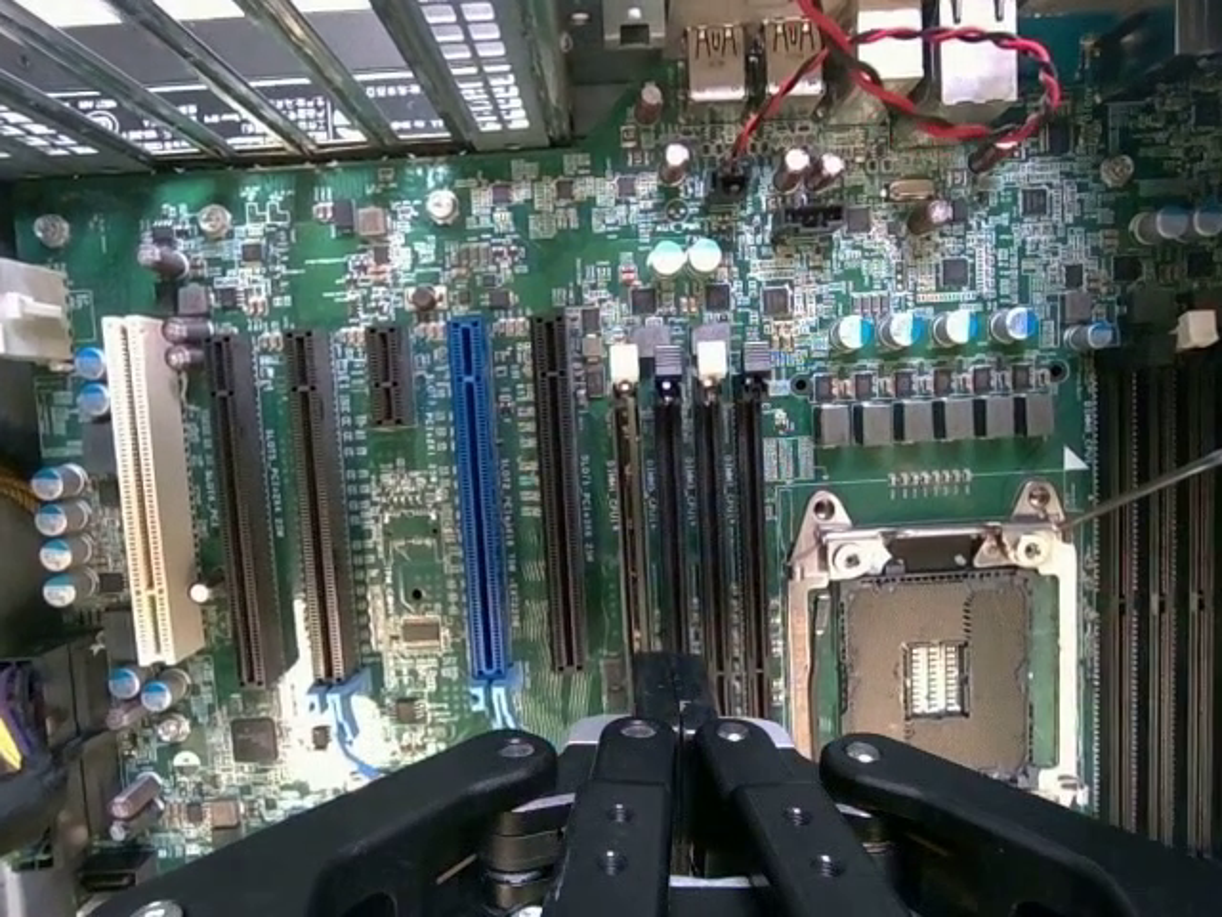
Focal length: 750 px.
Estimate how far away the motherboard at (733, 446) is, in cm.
19.5
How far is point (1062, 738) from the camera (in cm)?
20.0
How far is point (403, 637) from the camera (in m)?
0.199
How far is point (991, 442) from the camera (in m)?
0.194
